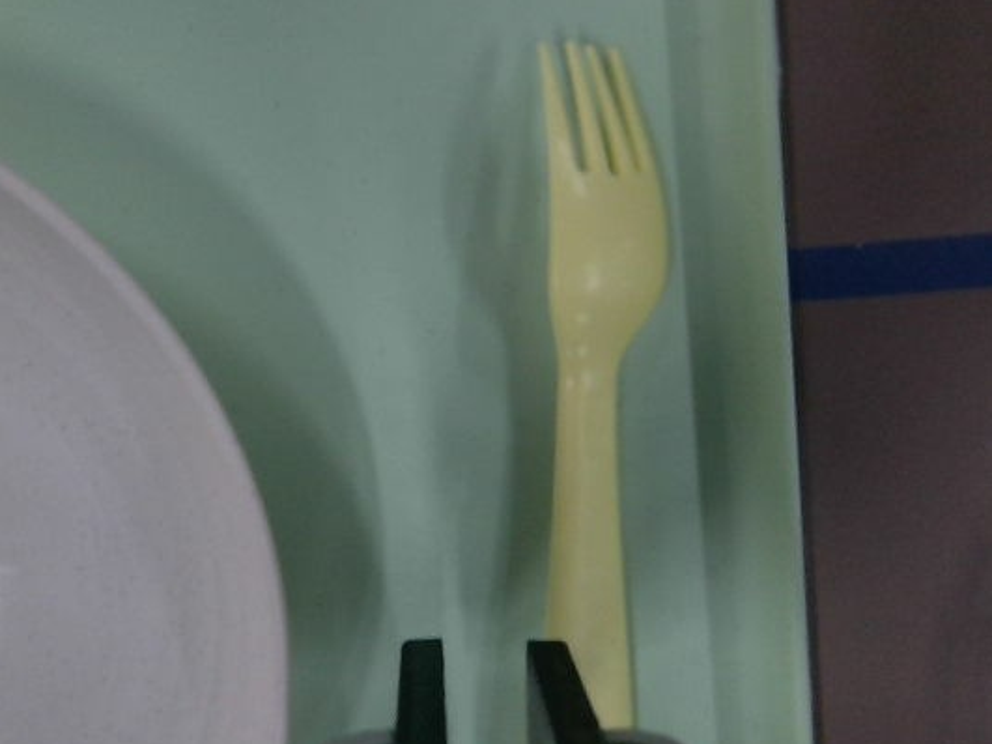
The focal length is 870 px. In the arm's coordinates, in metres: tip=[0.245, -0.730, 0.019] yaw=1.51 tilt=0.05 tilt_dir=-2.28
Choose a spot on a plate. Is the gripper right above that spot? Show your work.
Plate: at (49, 558)
Where the gripper would land: (483, 667)
Gap right in the picture ≈ -0.086 m
Gap up in the picture ≈ 0.026 m
Picture right, in the arm's axes = (cos(yaw), sin(yaw)) = (cos(1.51), sin(1.51)) = (0.061, 0.998)
Picture up, in the arm's axes = (-sin(yaw), cos(yaw)) = (-0.998, 0.061)
Move = gap right * picture right + gap up * picture up = -0.086 * (0.061, 0.998) + 0.026 * (-0.998, 0.061) = (-0.031, -0.084) m
Goal = tip + move = (0.245, -0.730) + (-0.031, -0.084) = (0.214, -0.814) m
Distance to move = sqrt((-0.031)^2 + (-0.084)^2) = 0.090 m
Lined up (within 0.02 m)? 0.090 >= 0.02, so no
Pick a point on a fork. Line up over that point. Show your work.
Fork: at (609, 249)
Where the gripper would land: (483, 667)
Gap right in the picture ≈ 0.025 m
Gap up in the picture ≈ 0.083 m
Picture right, in the arm's axes = (cos(yaw), sin(yaw)) = (cos(1.51), sin(1.51)) = (0.061, 0.998)
Picture up, in the arm's axes = (-sin(yaw), cos(yaw)) = (-0.998, 0.061)
Move = gap right * picture right + gap up * picture up = 0.025 * (0.061, 0.998) + 0.083 * (-0.998, 0.061) = (-0.081, 0.030) m
Goal = tip + move = (0.245, -0.730) + (-0.081, 0.030) = (0.164, -0.700) m
Distance to move = sqrt((-0.081)^2 + 0.030^2) = 0.086 m
Lined up already (within 0.02 m)? 0.086 >= 0.02, so no
